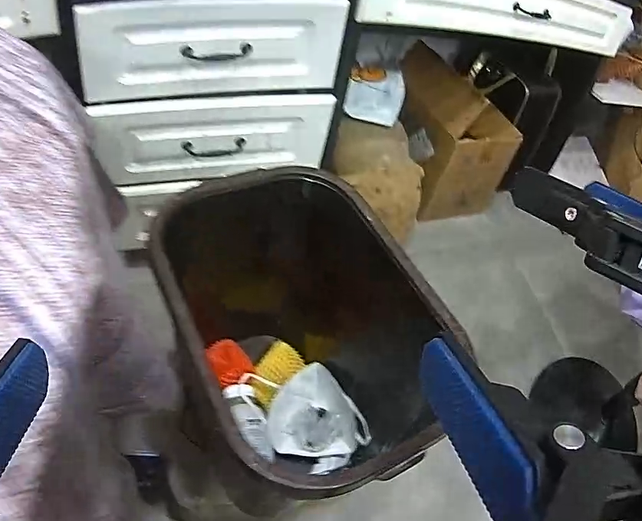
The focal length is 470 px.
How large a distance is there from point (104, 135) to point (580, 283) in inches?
50.98

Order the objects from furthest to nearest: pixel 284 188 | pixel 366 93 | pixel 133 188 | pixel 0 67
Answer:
pixel 366 93 → pixel 133 188 → pixel 284 188 → pixel 0 67

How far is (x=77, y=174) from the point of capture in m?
0.200

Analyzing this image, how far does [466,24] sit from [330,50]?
0.286 m

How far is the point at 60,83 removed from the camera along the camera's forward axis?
0.253m

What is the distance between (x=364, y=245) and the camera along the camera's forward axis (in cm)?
46.7

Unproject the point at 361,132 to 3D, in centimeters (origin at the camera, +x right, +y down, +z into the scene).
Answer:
(9.8, -29.0, 104.9)

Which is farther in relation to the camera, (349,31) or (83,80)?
(349,31)

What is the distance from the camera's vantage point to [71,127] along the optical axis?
219mm

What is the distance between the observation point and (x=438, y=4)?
74.0 centimetres

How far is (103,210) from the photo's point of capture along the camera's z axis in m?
0.230

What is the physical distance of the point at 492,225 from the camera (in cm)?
132.1

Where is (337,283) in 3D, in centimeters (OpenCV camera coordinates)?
(1.9, 2.5, 52.8)

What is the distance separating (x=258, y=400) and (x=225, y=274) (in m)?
0.185

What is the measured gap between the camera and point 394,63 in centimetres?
112.0

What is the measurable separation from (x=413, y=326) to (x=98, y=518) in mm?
329

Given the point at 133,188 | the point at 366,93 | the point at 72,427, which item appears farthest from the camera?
the point at 366,93

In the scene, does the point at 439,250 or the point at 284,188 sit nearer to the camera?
the point at 284,188

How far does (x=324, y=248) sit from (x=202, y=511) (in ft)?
1.250

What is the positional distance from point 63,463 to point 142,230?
81.4 cm

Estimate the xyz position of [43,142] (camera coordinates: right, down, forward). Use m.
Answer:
(-0.140, -0.059, 0.204)

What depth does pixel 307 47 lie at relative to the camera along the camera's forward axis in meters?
0.728
